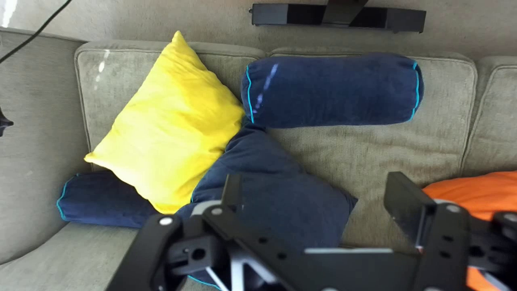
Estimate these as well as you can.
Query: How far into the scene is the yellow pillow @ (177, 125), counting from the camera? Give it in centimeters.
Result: 72.9 cm
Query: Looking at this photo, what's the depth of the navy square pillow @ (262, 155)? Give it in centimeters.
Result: 72.0 cm
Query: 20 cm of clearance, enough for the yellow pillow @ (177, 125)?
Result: no
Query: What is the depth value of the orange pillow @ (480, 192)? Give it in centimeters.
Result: 74.2 cm
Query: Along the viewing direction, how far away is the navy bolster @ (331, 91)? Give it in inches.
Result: 26.6 in
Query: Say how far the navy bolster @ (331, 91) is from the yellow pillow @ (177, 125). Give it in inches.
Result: 14.8 in
